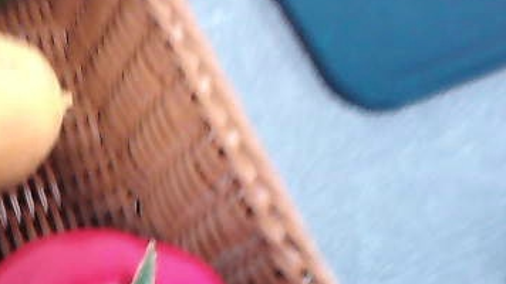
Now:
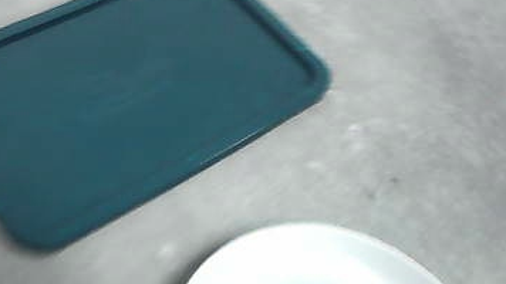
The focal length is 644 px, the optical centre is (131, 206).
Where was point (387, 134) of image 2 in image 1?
out of view
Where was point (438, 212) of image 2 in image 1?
out of view
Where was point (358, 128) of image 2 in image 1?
out of view
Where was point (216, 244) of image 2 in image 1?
out of view
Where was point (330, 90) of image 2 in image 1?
out of view
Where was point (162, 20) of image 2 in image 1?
out of view
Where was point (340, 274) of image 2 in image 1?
out of view
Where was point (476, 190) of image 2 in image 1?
out of view
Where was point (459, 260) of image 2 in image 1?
out of view
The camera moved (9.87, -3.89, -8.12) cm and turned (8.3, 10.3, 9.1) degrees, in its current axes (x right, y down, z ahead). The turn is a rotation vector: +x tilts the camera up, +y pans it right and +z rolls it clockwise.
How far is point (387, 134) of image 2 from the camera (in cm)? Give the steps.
Match in image 1: out of view, so can't triangulate
Depth ≈ 46.0 cm
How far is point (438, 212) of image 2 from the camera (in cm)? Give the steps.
Match in image 1: out of view, so can't triangulate
Depth ≈ 43.1 cm
